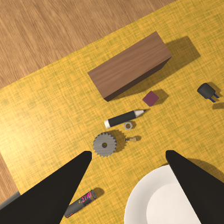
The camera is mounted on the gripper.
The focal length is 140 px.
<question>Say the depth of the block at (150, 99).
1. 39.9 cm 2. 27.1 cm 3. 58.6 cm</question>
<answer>2</answer>
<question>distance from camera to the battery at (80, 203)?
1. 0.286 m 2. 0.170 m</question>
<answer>1</answer>
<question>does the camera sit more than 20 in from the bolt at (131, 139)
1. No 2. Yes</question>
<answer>1</answer>
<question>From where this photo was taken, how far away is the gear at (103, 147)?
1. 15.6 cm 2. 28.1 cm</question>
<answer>2</answer>
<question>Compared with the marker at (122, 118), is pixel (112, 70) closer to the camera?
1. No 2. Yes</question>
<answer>2</answer>
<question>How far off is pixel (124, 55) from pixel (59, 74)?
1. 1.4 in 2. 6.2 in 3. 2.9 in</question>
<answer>2</answer>
